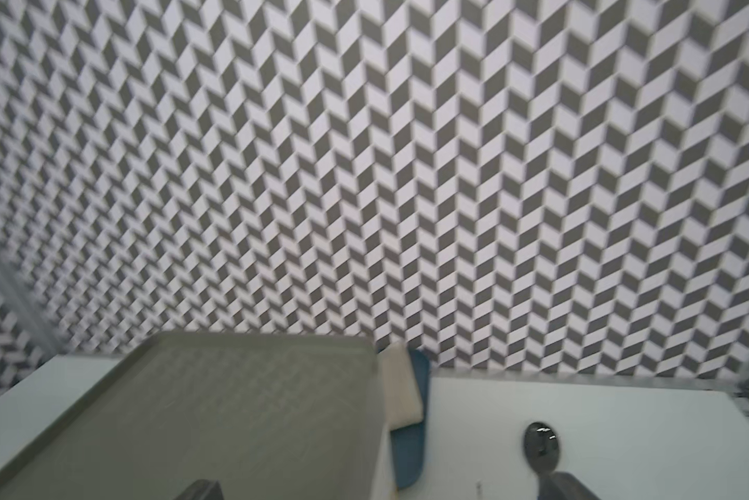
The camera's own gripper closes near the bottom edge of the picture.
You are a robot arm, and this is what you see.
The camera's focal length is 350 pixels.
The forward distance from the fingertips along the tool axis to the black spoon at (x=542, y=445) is 21.7 cm.
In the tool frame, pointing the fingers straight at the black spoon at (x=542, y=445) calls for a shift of 20.0 cm to the right and 23.2 cm down.
